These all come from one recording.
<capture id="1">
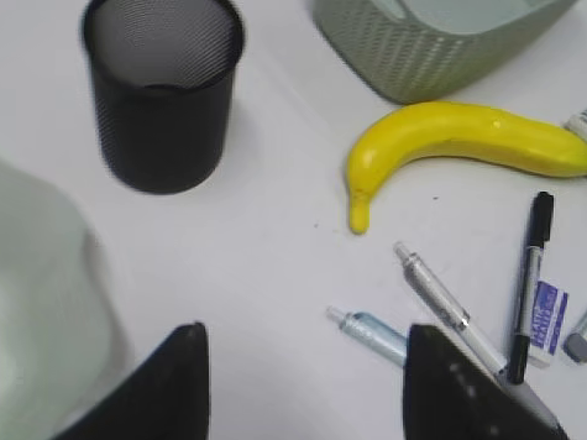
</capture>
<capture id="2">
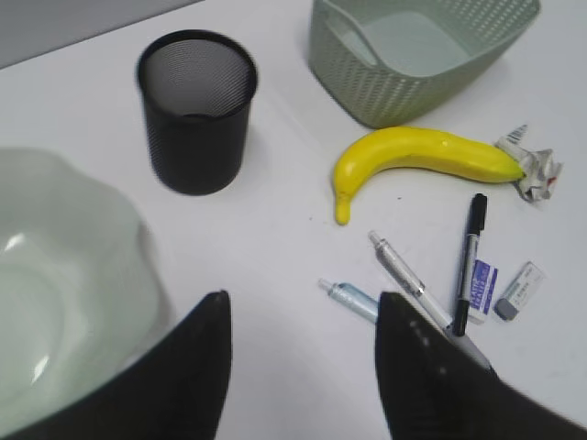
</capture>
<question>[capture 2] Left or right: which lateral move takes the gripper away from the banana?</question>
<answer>left</answer>
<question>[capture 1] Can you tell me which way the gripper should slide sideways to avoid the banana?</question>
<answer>left</answer>
